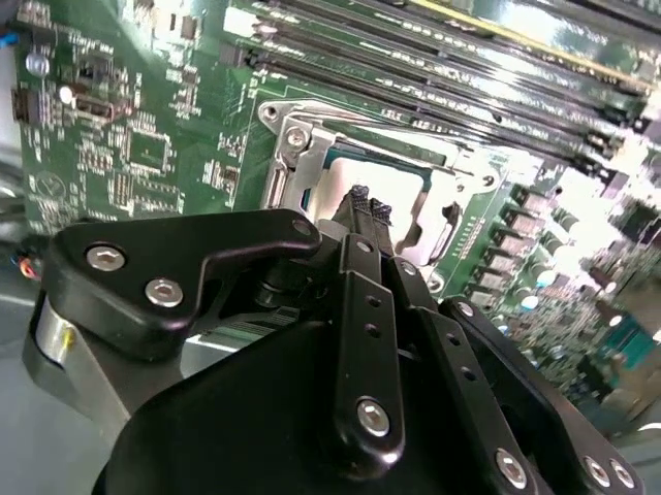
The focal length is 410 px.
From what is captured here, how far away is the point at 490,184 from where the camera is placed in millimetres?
173

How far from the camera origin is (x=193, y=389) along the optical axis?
0.06 m

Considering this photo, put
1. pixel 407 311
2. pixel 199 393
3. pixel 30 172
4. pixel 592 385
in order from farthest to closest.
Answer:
pixel 592 385 → pixel 30 172 → pixel 407 311 → pixel 199 393

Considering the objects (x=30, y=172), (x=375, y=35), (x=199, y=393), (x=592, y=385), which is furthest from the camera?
(x=592, y=385)

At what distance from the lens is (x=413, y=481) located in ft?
0.21

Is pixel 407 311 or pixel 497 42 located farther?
pixel 497 42

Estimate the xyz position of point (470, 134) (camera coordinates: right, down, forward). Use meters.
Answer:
(0.056, -0.044, 0.162)

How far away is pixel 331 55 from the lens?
147 millimetres

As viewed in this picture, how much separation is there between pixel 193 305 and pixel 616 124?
16.5 centimetres

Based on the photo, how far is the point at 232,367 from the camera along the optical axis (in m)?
0.07

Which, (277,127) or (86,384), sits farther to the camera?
(277,127)

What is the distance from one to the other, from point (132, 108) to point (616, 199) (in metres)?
0.20

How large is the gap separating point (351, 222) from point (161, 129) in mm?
86

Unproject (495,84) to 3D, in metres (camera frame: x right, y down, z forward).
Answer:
(0.062, -0.060, 0.151)

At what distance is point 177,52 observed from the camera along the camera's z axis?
0.490 feet

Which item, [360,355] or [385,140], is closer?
[360,355]

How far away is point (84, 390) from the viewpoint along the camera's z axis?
0.07 metres

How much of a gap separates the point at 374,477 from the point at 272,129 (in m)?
0.13

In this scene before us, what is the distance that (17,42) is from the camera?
133mm

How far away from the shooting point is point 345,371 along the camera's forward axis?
6.8 cm

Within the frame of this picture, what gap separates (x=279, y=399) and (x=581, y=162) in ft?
0.51

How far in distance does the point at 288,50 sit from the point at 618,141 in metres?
0.13

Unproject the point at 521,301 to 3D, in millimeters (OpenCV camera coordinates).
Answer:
(92, 27, 195)
